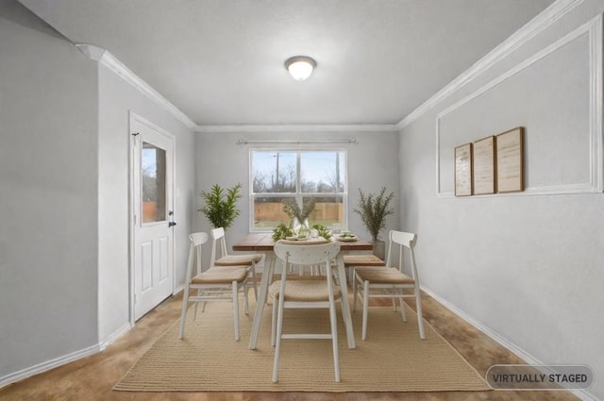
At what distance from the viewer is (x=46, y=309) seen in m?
2.18

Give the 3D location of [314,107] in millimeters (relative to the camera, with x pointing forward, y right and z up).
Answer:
(4090, 170, 1248)

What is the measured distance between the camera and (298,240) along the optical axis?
2686mm

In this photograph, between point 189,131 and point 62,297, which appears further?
point 189,131

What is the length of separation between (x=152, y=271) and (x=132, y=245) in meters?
0.58

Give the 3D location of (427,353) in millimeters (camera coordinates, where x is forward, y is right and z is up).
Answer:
(2365, 973, -1181)

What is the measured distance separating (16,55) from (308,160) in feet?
12.1

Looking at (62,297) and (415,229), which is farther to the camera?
(415,229)

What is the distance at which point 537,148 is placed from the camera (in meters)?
2.14

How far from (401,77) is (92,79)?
9.27 ft

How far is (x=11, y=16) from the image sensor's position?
2.05m

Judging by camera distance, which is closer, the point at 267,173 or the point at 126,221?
the point at 126,221

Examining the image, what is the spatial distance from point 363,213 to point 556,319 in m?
3.03

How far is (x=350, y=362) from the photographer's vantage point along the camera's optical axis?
7.30 ft

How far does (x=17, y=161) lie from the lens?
6.76 feet

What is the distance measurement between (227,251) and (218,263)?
1.79 meters

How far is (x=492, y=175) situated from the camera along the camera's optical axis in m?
2.62

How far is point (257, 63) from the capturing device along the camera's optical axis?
279 centimetres

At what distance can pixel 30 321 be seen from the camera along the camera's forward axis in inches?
83.2

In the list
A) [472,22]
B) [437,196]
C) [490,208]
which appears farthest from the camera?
[437,196]

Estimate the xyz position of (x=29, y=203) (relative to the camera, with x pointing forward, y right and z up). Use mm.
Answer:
(2113, -1880, -20)

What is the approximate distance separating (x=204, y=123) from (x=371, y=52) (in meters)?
3.10

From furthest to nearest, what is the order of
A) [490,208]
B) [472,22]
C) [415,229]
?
[415,229], [490,208], [472,22]
